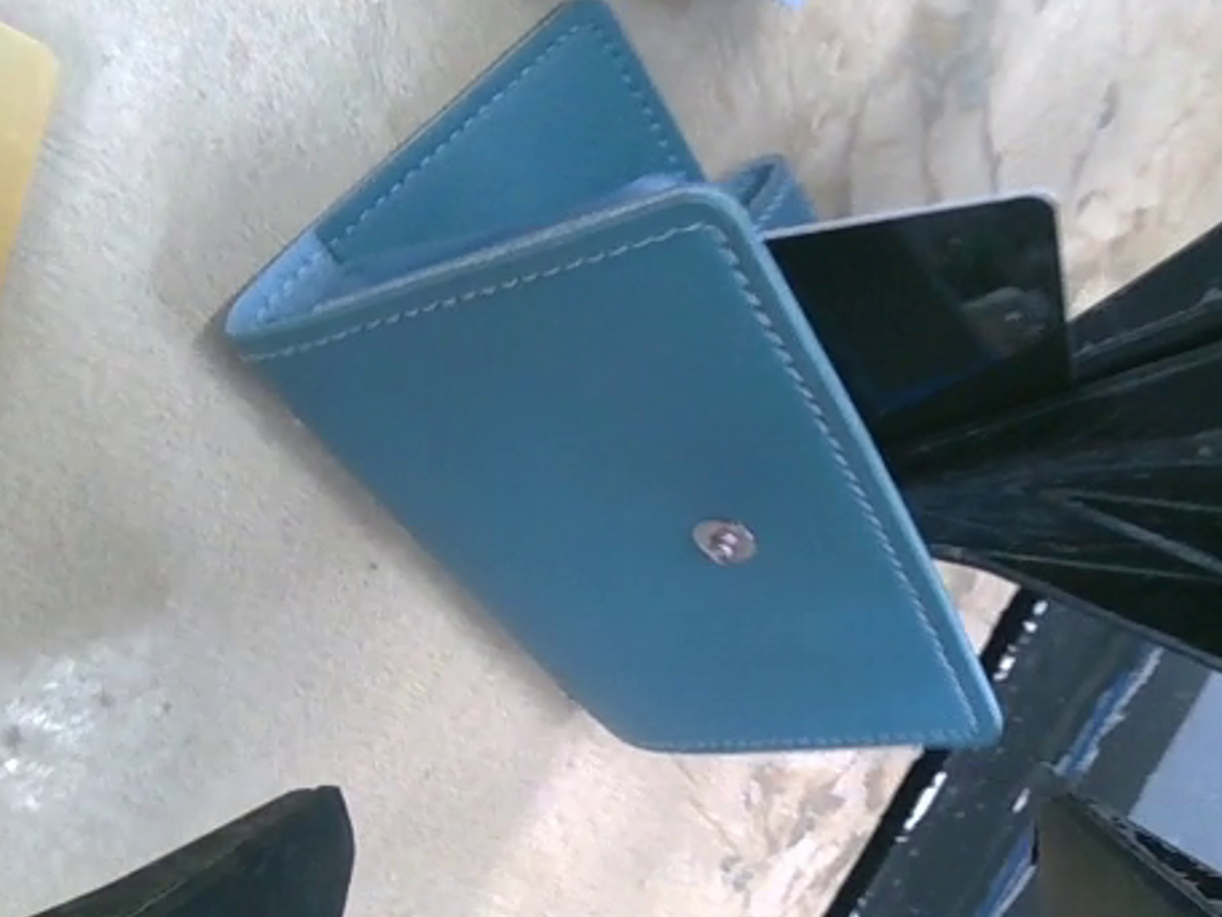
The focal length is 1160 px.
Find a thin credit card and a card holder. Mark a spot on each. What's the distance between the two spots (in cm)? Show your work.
Thin credit card: pixel (931, 290), depth: about 14.8 cm
Card holder: pixel (526, 336), depth: about 13.7 cm
Gap in the image plane: about 5.1 cm
Depth gap = 14.8 - 13.7 = 1.1 cm
Total distance = sqrt(gap in the image plane^2 + depth gap^2) = sqrt(5.1^2 + 1.1^2) = 5.2 cm
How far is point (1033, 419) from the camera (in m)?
0.165
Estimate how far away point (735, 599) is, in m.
0.167
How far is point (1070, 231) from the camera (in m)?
0.278
